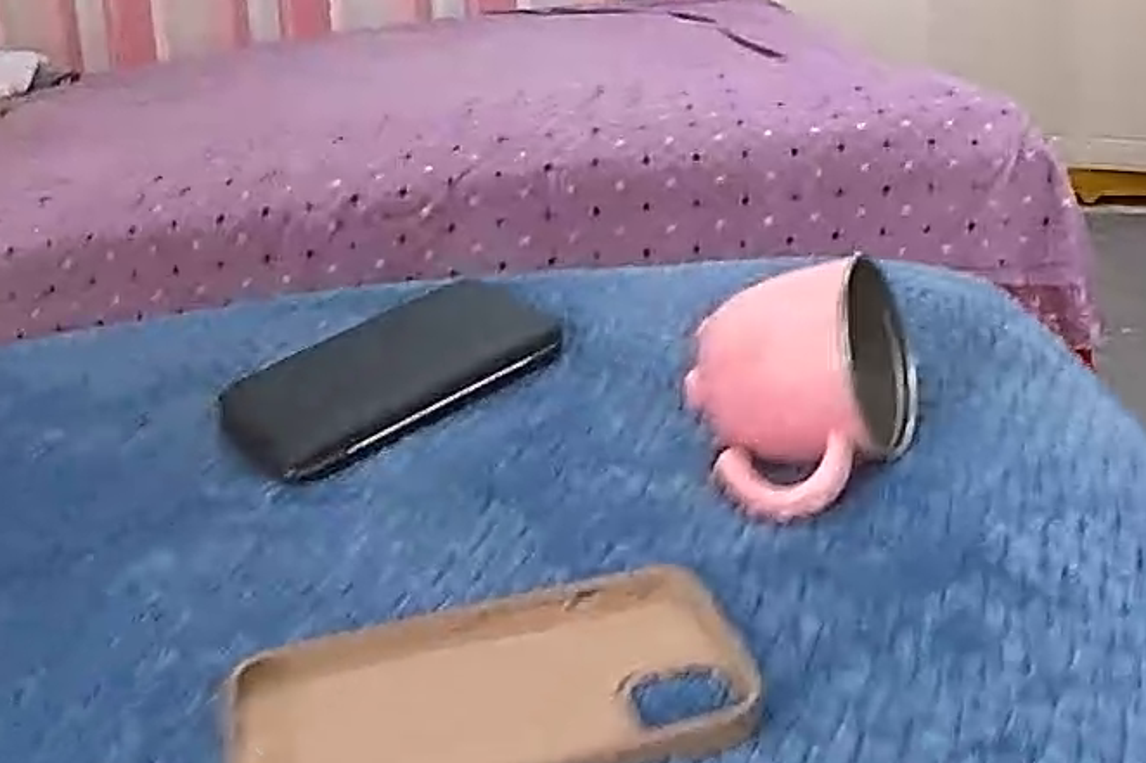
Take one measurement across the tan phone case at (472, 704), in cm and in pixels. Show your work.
Real size ≈ 15.3 cm
Edges: (225, 759), (743, 646)
Size in the image = √((743 − 225)² + (759 − 646)²) = 530 px
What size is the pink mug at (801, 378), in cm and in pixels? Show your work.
Real size ≈ 8.3 cm
Edges: (762, 280), (844, 486)
Size in the image = √((844 − 762)² + (486 − 280)²) = 222 px
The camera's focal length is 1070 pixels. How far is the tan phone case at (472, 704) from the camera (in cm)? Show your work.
Distance = focal length × real size ÷ size in the image = 1070 × 15.3 ÷ 530 = 30.9 cm
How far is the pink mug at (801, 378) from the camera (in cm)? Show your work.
Distance = focal length × real size ÷ size in the image = 1070 × 8.3 ÷ 222 = 40.0 cm
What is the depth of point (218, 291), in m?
1.034
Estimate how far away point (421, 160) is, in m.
1.052
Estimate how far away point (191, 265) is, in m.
1.016
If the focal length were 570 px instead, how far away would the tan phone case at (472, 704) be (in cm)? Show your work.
Distance = focal length × real size ÷ size in the image = 570 × 15.3 ÷ 530 = 16.5 cm
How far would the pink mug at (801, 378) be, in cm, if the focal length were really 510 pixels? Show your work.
Distance = focal length × real size ÷ size in the image = 510 × 8.3 ÷ 222 = 19.1 cm
